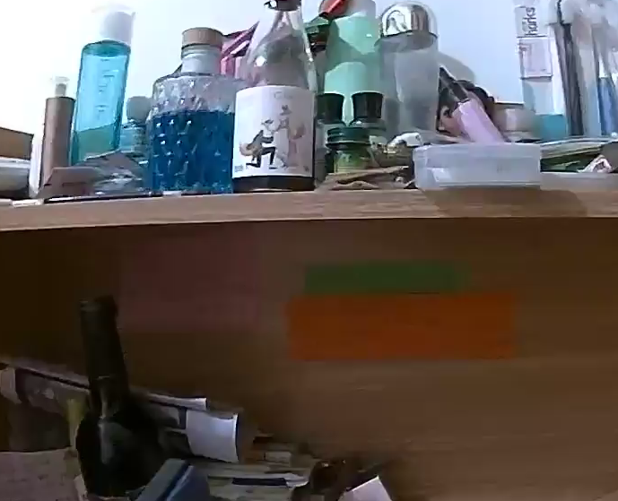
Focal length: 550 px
<question>Calculate the distance from the wooden shelf at pixel (440, 207) to the dark wine bottle at pixel (112, 408). Measure in meters. Leave out the unit.</question>
<answer>0.259</answer>
<question>For the log: distance between pixel (14, 202) and pixel (73, 352), in meters? Leave out the unit.</question>
<answer>0.266</answer>
<question>In this image, is the wooden shelf at pixel (440, 207) over 0.4 metres away from the camera? (yes/no)</question>
<answer>No</answer>
<question>Distance, pixel (75, 242) to pixel (75, 367), in meters? Leave out the unit.</question>
<answer>0.131</answer>
<question>Give an estimate of the distance between pixel (312, 167) and pixel (94, 487). Measure in meters. Leave out the unit.</question>
<answer>0.264</answer>
<question>Which is farther out, the dark wine bottle at pixel (112, 408) or pixel (75, 367)?</question>
<answer>pixel (75, 367)</answer>
<question>Tell me the depth offset from pixel (312, 167) to pixel (73, 352). Measure in meters. Leave out the unit.</question>
<answer>0.214</answer>
<question>Does pixel (81, 6) or pixel (94, 487) sit farther from the camera?</question>
<answer>pixel (81, 6)</answer>
